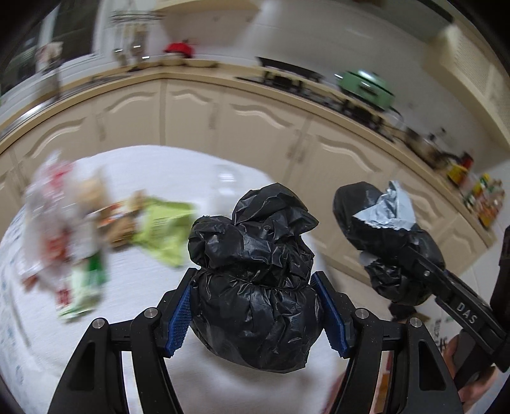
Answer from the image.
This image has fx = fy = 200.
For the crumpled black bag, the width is 6.7 cm.
